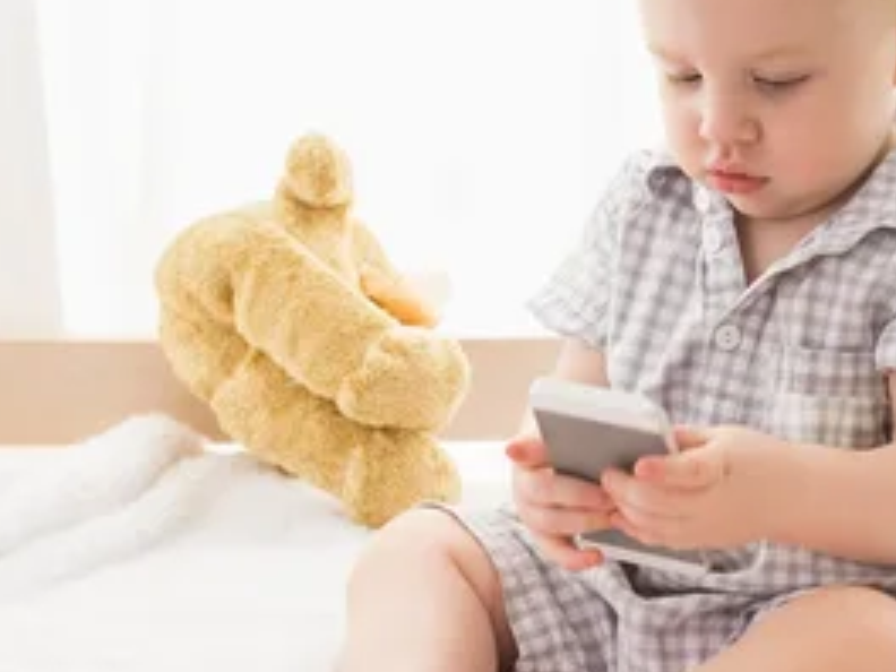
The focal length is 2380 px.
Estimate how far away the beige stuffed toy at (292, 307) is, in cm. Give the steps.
Opposite edges: (220, 213), (401, 513)
Real span ≈ 24.2 cm
Apparent span = √((401 − 220)² + (513 − 213)²) = 350 px
Depth = focal length × real span / apparent span = 2380 × 24.2 / 350 = 164.6 cm
